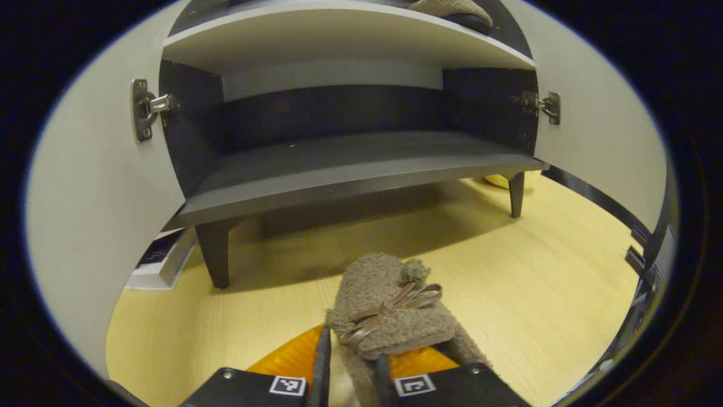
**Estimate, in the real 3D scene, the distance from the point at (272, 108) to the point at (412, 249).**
12.4 in

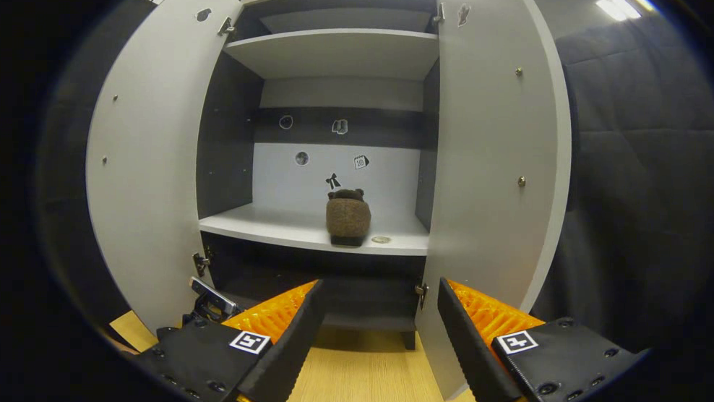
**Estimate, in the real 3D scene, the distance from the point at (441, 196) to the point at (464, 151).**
3.9 in

